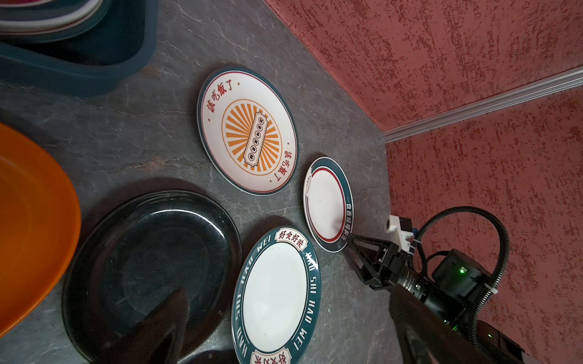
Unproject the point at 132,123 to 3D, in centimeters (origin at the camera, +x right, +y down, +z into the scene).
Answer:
(-16.0, -5.4, 20.9)

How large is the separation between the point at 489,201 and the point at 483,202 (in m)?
0.01

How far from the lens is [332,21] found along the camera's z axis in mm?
454

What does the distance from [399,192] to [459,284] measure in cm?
51.1

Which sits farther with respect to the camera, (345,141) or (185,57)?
(345,141)

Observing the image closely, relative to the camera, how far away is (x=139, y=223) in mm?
189

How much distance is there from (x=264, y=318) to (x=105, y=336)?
6.69 inches

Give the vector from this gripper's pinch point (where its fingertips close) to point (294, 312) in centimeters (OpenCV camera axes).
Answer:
(0.7, 14.3, 22.7)

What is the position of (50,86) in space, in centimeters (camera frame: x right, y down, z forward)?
(-18.6, -6.8, 15.9)

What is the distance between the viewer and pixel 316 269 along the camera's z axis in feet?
1.19

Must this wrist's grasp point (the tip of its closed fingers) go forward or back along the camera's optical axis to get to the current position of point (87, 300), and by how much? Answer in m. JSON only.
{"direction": "forward", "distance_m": 0.063}

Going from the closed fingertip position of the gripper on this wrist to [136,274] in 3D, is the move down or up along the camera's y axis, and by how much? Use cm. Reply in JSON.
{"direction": "down", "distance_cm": 2.9}

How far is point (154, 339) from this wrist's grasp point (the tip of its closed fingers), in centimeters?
5.2

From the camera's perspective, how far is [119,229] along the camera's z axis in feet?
0.58

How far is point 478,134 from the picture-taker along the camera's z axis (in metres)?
0.67

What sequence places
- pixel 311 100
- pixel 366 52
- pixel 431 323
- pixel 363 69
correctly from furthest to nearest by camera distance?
pixel 363 69 > pixel 366 52 > pixel 311 100 > pixel 431 323

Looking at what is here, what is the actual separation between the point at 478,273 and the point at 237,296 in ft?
1.16

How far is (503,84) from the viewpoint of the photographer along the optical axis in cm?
59.2

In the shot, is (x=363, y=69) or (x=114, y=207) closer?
(x=114, y=207)

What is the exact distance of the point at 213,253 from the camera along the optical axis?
0.24 m

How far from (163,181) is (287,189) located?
0.19 m

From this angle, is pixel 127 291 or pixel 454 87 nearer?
pixel 127 291

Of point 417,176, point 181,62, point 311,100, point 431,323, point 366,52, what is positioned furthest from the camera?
point 417,176

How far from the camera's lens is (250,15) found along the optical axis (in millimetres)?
362

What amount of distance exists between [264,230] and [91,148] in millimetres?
212

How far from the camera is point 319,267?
393mm

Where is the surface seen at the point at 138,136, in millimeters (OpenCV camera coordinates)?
(-156, -43, 211)
